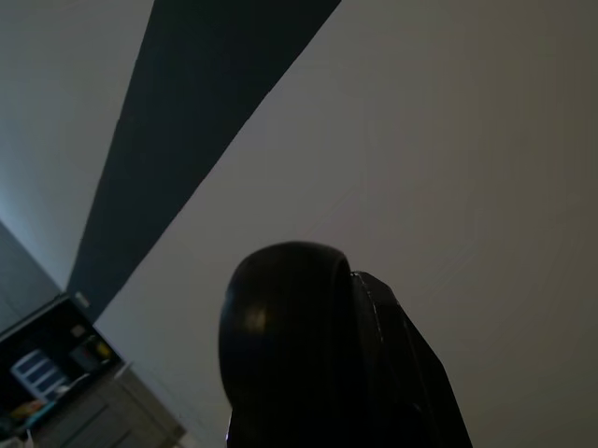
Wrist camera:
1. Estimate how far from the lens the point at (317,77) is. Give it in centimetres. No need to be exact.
35 cm
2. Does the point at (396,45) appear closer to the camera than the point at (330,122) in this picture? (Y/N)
Y
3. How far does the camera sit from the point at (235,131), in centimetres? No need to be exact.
43 cm
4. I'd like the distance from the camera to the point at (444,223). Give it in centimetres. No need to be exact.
35 cm
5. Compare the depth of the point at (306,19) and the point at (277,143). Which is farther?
the point at (277,143)
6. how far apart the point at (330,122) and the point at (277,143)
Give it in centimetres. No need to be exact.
7 cm
